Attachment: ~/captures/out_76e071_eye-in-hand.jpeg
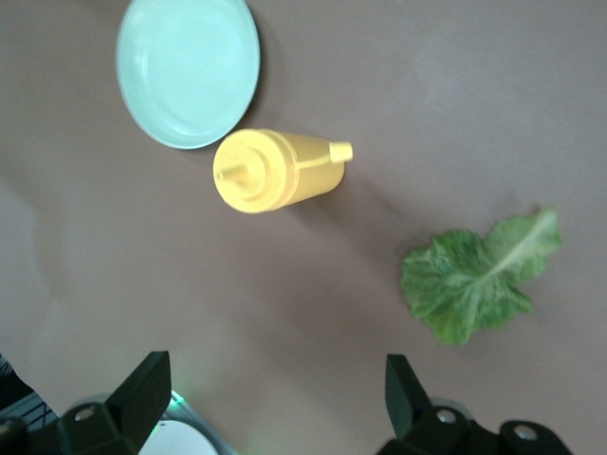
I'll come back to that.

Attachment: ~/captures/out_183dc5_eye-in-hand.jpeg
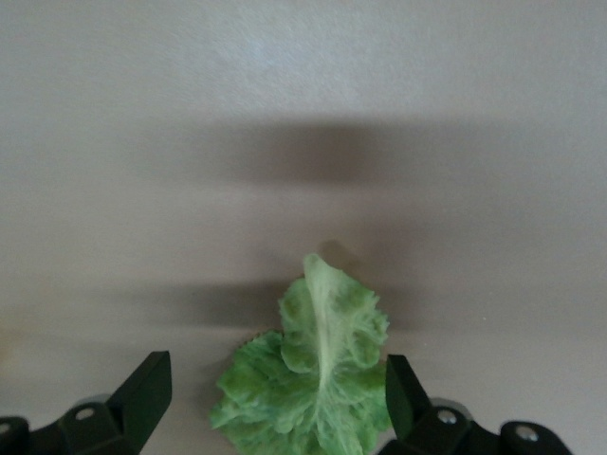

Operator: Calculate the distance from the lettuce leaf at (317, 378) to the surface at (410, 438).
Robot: Around 12 cm.
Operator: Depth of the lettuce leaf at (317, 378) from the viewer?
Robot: The depth is 21 cm.
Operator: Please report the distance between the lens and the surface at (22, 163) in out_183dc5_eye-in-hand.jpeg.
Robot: I'd estimate 19 cm.
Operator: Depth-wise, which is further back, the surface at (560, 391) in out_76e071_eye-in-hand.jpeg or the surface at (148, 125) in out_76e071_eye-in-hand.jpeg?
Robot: The surface at (148, 125) in out_76e071_eye-in-hand.jpeg.
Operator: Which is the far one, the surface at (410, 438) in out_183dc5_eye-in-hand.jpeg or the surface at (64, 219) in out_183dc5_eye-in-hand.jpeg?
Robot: The surface at (64, 219) in out_183dc5_eye-in-hand.jpeg sits farther back.
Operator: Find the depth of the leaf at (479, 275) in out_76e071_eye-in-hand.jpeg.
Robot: Its depth is about 37 cm.
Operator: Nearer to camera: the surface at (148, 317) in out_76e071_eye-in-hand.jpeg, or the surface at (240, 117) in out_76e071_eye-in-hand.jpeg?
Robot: Going with the surface at (240, 117) in out_76e071_eye-in-hand.jpeg.
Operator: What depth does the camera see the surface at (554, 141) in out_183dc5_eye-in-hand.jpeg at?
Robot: The camera is 18 cm from the surface at (554, 141) in out_183dc5_eye-in-hand.jpeg.
